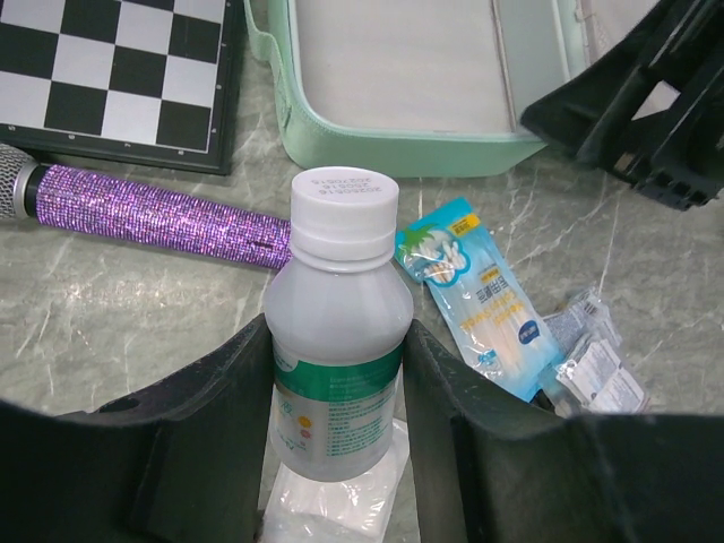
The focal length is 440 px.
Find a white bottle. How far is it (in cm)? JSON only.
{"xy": [337, 304], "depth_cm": 11.8}
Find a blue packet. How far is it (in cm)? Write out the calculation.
Position in the image: (448, 251)
Endpoints: (423, 217), (537, 388)
Span in the image = √((537 - 423)² + (388 - 217)²) = 206 px
Real span ≈ 17.0 cm
Depth = focal length × real span / span in the image = 440 × 17.0 / 206 = 36.3 cm
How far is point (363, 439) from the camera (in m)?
0.14
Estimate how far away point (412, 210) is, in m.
0.38
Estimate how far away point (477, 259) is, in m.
0.37
